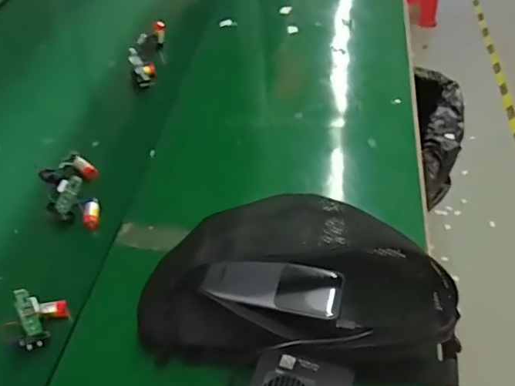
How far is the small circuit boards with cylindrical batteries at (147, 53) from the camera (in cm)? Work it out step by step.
Opposite edges: (153, 22), (148, 87)
Actual size ≈ 10.4 cm
Size in the image = √((153 − 148)² + (87 − 22)²) = 65 px
Focal length ≈ 520 px
Distance from the camera = focal length × actual size / size in the image = 520 × 10.4 / 65 = 83.2 cm
